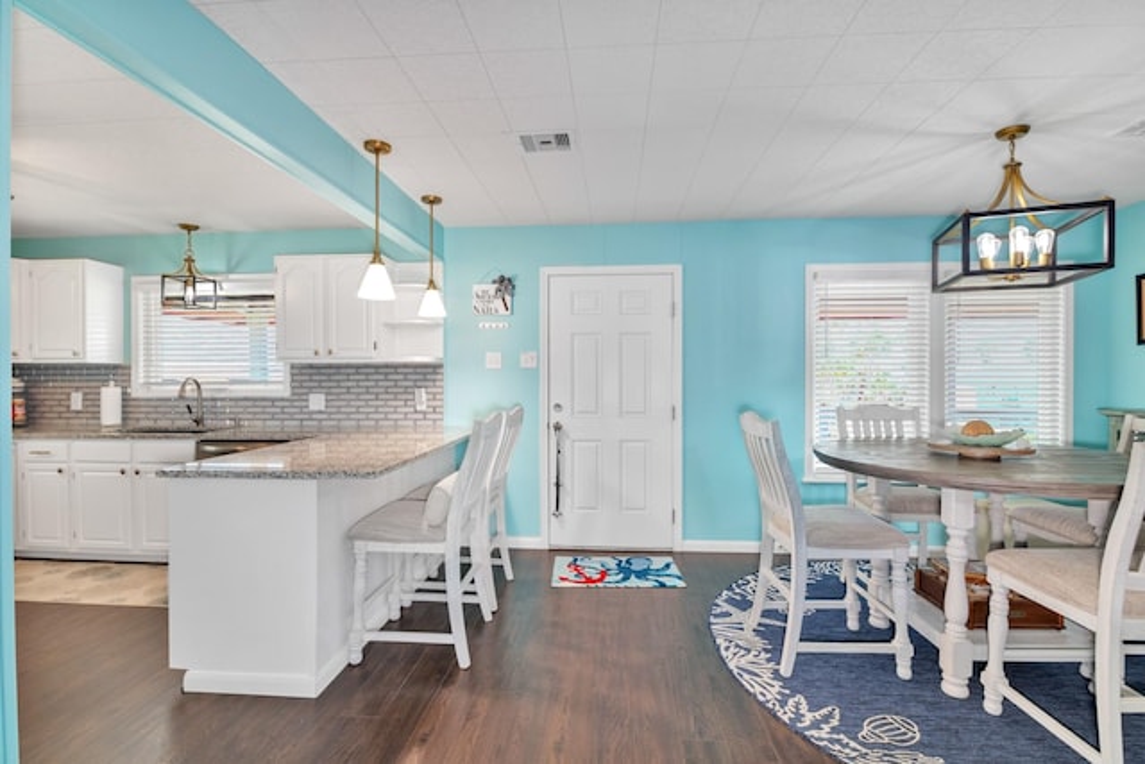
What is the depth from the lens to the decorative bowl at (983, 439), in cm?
249.8
